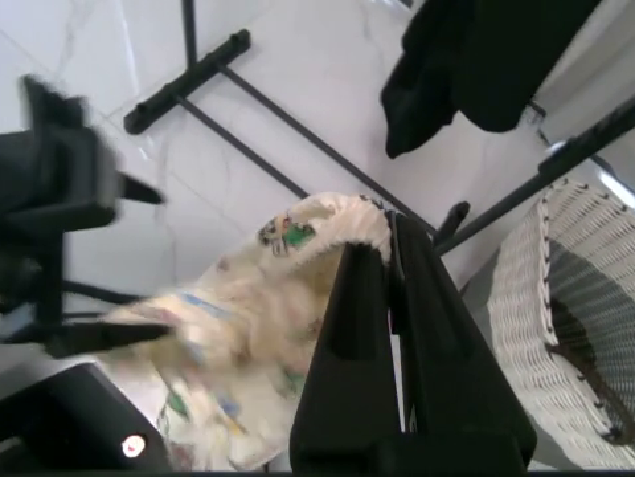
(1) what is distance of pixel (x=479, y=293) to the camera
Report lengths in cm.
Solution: 73.4
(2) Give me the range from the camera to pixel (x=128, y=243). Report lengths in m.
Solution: 0.901
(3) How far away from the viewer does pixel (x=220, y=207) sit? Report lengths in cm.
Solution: 96.8
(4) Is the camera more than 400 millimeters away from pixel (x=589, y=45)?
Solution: yes
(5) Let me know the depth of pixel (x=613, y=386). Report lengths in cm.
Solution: 79.8
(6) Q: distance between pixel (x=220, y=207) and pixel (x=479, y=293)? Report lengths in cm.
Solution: 57.4
